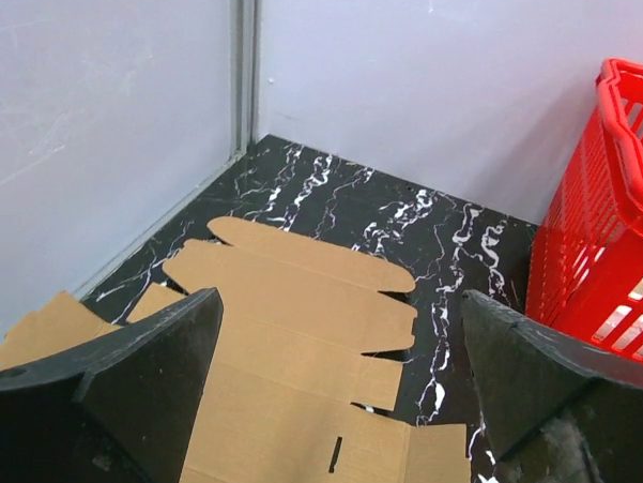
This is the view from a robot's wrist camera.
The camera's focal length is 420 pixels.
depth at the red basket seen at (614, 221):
26 cm.
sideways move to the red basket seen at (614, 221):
17 cm right.
